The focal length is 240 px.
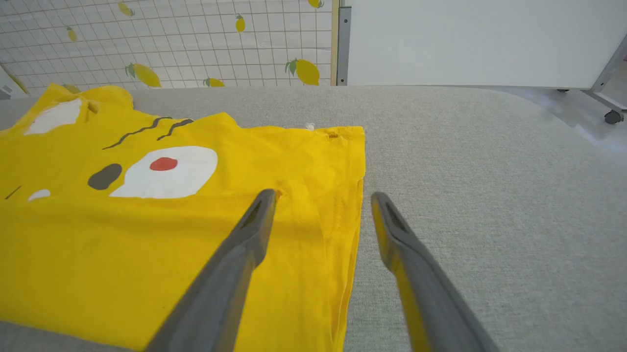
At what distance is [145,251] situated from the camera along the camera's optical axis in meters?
0.159

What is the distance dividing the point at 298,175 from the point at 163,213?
4.18 inches

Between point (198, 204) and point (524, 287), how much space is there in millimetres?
227

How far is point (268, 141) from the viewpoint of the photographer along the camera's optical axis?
9.82 inches

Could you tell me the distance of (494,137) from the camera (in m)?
0.267

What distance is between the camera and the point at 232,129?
25.1 centimetres

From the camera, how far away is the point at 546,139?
0.273 m

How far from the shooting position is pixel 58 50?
2.617ft

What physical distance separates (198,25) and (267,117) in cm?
67.8

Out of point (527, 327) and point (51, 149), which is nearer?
point (527, 327)

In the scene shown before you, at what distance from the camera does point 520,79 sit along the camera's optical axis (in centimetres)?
99.8

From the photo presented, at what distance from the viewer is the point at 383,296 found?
0.144 meters

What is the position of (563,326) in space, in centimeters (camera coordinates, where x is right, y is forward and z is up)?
(14.5, 13.1, -8.7)

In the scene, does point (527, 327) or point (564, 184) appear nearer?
point (527, 327)

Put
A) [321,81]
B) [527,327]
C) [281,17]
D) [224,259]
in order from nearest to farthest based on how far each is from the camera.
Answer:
[224,259] → [527,327] → [281,17] → [321,81]

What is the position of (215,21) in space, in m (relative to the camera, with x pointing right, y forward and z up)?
(-0.305, 0.739, 0.483)

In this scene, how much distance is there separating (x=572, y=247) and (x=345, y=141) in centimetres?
19.7

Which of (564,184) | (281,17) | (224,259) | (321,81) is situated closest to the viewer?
(224,259)

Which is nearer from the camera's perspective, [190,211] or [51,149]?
[190,211]

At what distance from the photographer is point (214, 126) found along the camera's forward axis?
0.843ft

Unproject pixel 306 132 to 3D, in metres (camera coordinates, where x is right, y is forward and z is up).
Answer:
(-0.007, 0.254, 0.046)

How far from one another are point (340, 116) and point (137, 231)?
23.3cm

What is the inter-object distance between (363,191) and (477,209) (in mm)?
91
